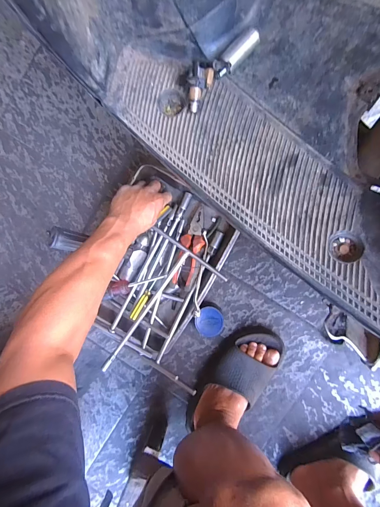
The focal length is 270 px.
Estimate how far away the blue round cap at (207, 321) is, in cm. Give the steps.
Opposite edges: (208, 305), (208, 338)
Real size across the line of sight ≈ 6.7 cm
Apparent size = 338 - 305 = 33 px
Depth = focal length × real size / apparent size = 270 × 6.7 / 33 = 54.8 cm
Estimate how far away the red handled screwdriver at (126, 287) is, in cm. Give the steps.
Opposite edges: (105, 292), (166, 276)
Real size across the line of sight ≈ 13.4 cm
Apparent size = √((166 - 105)² + (292 - 276)²) = 63 px
Depth = focal length × real size / apparent size = 270 × 13.4 / 63 = 57.4 cm
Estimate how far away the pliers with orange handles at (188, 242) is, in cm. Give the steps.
Opposite edges: (203, 206), (175, 285)
Real size across the line of sight ≈ 17.5 cm
Apparent size = √((203 - 175)² + (285 - 206)²) = 84 px
Depth = focal length × real size / apparent size = 270 × 17.5 / 84 = 56.2 cm
